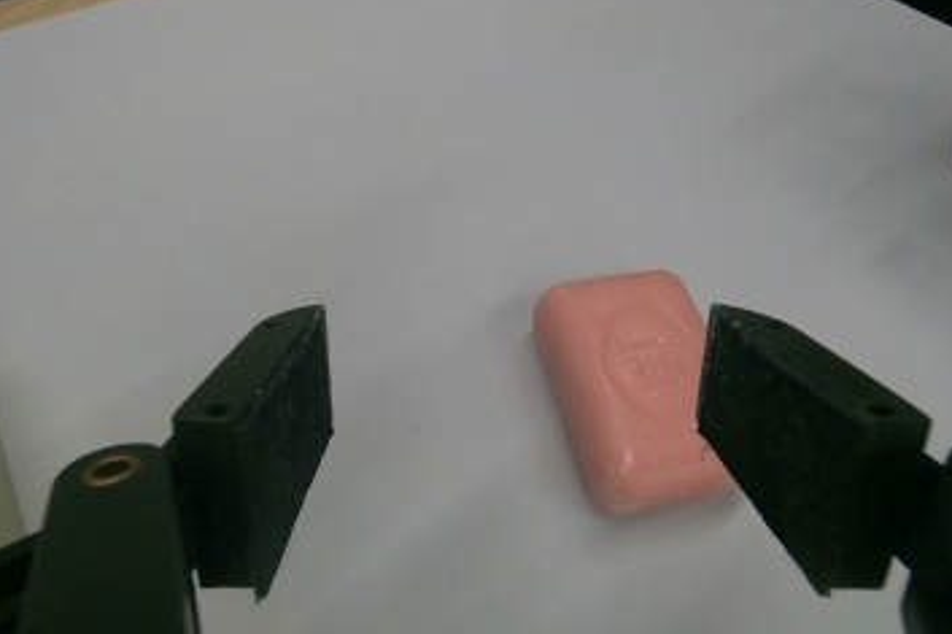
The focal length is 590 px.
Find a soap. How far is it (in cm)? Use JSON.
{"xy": [629, 384], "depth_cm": 17.9}
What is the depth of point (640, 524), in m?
0.184
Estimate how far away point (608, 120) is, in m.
0.292
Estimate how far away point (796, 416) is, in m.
0.077
